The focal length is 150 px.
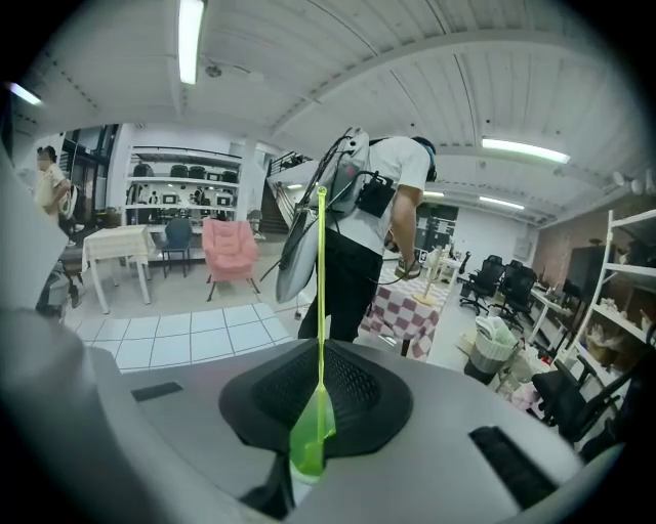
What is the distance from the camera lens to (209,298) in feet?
4.94

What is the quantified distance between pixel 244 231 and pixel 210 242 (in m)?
0.52

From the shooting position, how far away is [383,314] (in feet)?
3.27

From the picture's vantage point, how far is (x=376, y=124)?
6.895ft

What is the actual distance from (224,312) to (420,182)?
0.73m

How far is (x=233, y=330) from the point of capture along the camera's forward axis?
0.26m

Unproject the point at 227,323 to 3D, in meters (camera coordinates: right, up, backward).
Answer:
(-0.196, -0.122, -0.267)

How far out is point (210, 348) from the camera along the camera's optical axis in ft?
0.66

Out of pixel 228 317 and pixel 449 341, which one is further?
pixel 449 341

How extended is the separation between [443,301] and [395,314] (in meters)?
0.37

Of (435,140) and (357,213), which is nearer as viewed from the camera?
(357,213)

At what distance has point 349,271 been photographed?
0.62 m

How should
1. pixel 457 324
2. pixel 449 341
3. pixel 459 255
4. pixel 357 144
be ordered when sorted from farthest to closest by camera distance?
pixel 459 255 → pixel 457 324 → pixel 449 341 → pixel 357 144

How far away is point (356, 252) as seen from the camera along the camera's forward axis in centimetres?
59.9

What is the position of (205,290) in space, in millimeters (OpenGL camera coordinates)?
(-1545, -354, -1697)

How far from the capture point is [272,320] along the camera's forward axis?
0.31m

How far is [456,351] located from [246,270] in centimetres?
266.1
